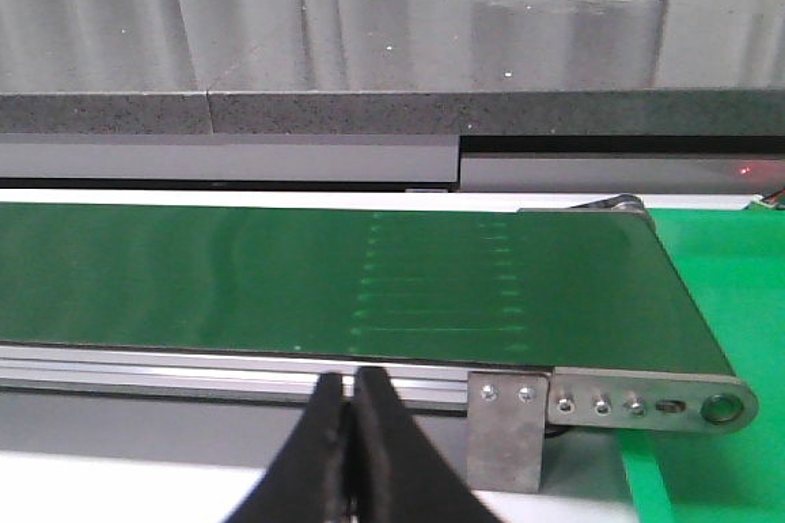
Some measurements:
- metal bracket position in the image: (514, 428)
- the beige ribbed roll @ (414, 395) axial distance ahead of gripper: No beige ribbed roll in view.
